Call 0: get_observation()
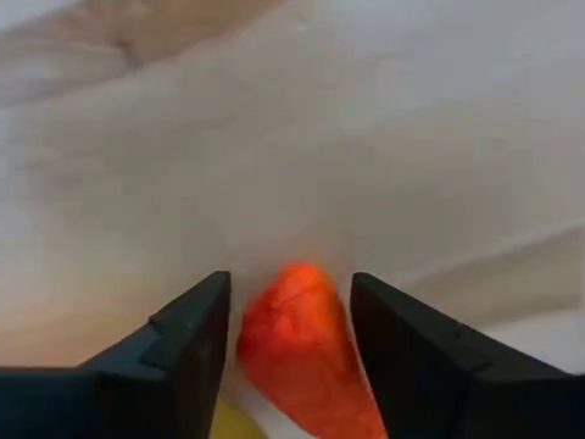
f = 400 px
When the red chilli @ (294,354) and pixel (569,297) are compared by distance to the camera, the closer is the red chilli @ (294,354).
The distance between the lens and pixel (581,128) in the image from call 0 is 4.2 inches.
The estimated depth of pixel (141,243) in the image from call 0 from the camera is 3.9 inches.
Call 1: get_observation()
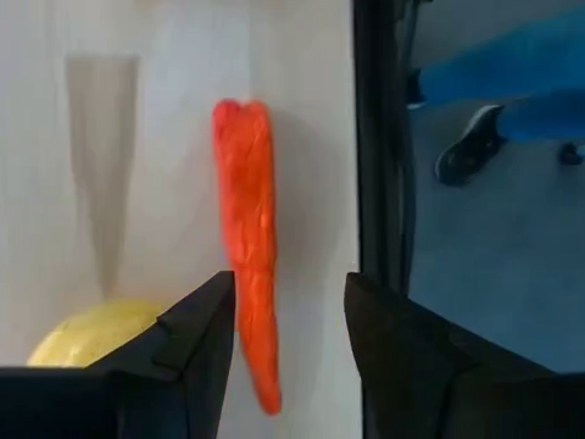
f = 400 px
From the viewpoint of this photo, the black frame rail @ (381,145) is 7.7 inches away.
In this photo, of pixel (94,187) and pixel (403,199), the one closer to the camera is pixel (94,187).
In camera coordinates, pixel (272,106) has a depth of 7.3 inches.
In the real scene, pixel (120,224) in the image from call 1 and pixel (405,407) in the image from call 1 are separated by 5.6 inches, point to point.
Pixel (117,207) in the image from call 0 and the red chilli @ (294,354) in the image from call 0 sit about 2.2 inches from each other.
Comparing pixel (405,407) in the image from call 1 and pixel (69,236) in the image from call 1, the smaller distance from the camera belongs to pixel (405,407) in the image from call 1.
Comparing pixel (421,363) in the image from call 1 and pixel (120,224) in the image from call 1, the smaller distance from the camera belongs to pixel (421,363) in the image from call 1.
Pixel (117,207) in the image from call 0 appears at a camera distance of 3.7 inches.
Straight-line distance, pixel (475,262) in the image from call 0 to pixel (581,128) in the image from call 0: 1.7 inches.
